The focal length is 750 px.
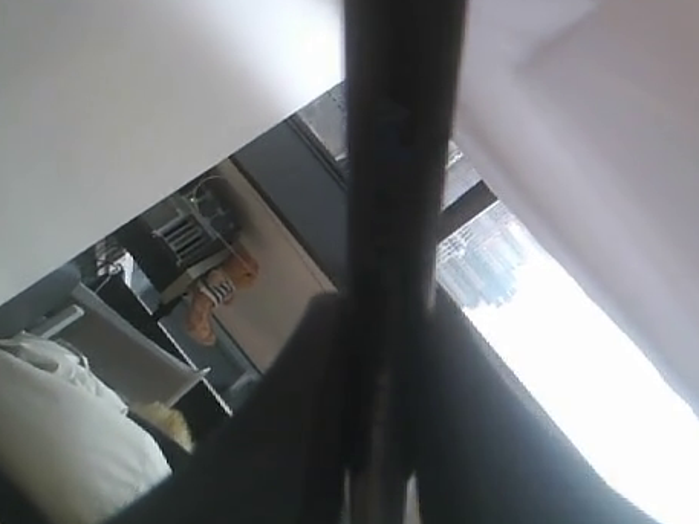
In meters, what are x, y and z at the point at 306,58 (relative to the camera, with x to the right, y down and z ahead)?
(-0.020, -0.095, 0.347)

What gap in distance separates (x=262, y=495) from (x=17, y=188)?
21.0cm

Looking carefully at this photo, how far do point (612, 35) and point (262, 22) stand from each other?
246 mm

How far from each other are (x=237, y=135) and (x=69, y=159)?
11.2cm

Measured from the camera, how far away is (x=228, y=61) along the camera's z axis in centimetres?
28.6

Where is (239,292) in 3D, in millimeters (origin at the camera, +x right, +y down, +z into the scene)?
(-383, 104, 2689)

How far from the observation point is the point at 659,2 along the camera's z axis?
38.5 centimetres

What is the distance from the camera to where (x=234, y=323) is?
108.82 inches

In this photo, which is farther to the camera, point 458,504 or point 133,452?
point 133,452

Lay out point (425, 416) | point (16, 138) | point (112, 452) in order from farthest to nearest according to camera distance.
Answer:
1. point (112, 452)
2. point (16, 138)
3. point (425, 416)

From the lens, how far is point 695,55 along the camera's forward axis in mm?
394

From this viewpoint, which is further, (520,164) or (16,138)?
(520,164)

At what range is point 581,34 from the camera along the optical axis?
447 millimetres

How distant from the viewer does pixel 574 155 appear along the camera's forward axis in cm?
54.6

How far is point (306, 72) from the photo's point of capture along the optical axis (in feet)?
1.187

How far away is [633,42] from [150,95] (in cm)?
29.1

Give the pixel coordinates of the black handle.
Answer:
[396,86]

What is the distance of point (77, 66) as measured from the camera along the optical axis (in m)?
0.216
